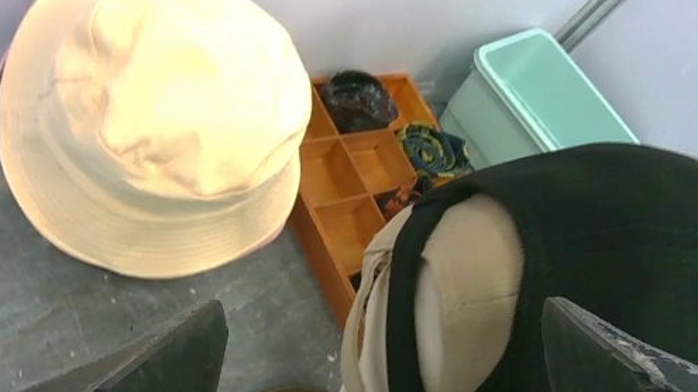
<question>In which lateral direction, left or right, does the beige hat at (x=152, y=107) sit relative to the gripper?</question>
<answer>left</answer>
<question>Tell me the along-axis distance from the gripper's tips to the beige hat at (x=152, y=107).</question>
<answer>0.197 m</answer>
